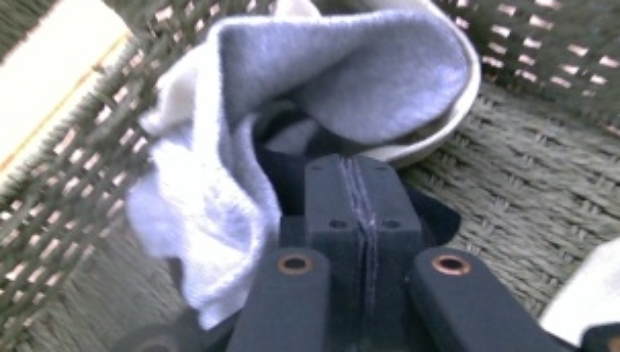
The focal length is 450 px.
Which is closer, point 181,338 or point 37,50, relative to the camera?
point 181,338

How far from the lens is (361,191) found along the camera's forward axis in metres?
0.096

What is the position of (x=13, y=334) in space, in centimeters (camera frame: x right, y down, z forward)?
(-13.1, 7.0, 19.4)

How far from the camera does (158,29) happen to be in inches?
6.57

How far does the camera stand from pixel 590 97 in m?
0.166

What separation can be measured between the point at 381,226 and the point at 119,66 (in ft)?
0.416

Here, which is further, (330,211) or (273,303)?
(330,211)

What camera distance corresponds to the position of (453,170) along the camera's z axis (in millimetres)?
180

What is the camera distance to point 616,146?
0.544 ft

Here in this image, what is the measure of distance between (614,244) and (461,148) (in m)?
0.066

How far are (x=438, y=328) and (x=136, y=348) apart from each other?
0.134 ft

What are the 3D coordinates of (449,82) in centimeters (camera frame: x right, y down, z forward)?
(4.4, -3.0, 14.0)

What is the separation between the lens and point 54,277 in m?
0.196

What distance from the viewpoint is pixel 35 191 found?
0.163 meters

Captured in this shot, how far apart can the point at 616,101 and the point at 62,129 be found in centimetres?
20.1

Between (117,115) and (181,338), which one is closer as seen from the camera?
(181,338)

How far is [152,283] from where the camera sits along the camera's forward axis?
0.195 meters

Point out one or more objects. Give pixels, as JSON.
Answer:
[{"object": "dark sock", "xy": [430, 217]}]
